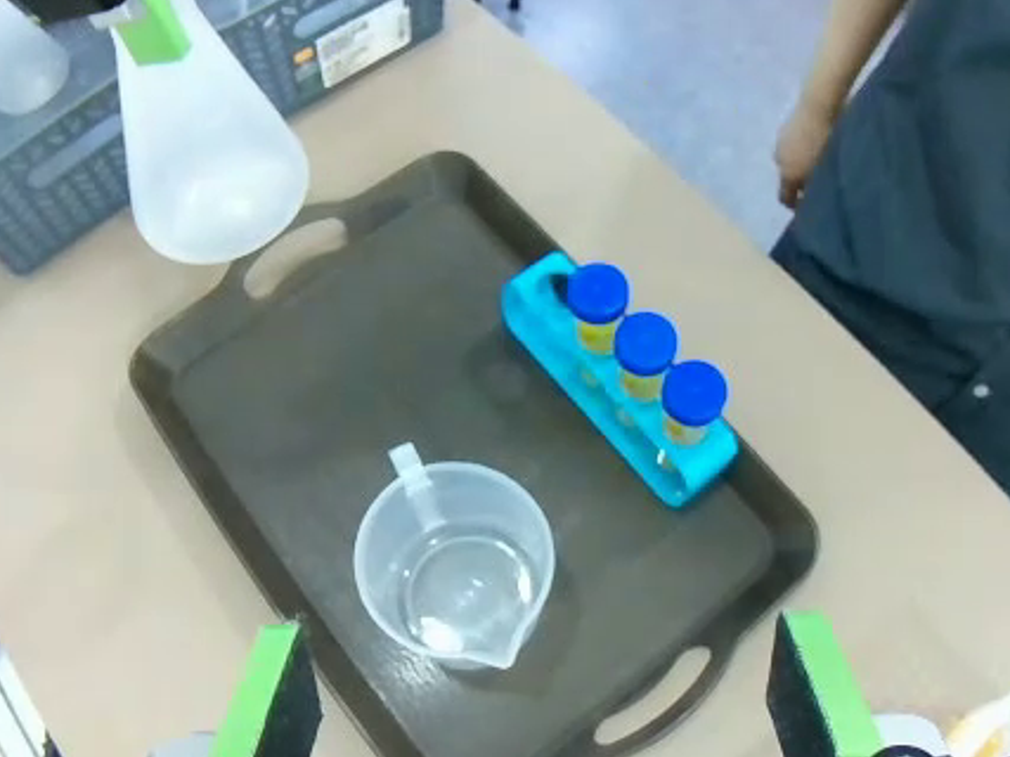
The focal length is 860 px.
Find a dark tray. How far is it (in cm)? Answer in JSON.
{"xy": [280, 396], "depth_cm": 55.7}
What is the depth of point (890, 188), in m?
0.600
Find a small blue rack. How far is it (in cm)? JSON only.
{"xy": [680, 471], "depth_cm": 48.1}
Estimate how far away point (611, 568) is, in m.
0.512
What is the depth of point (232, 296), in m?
0.571
